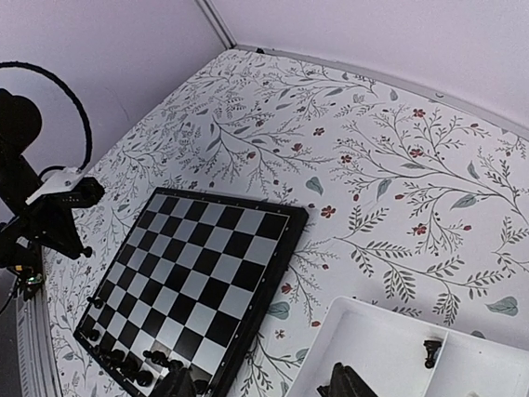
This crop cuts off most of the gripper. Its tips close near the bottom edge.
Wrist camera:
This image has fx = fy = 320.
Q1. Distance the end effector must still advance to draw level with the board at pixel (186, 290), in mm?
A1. 232

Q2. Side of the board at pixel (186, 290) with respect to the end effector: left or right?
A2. left

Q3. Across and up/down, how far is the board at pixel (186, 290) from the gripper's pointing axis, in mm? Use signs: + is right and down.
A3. [-82, 142]

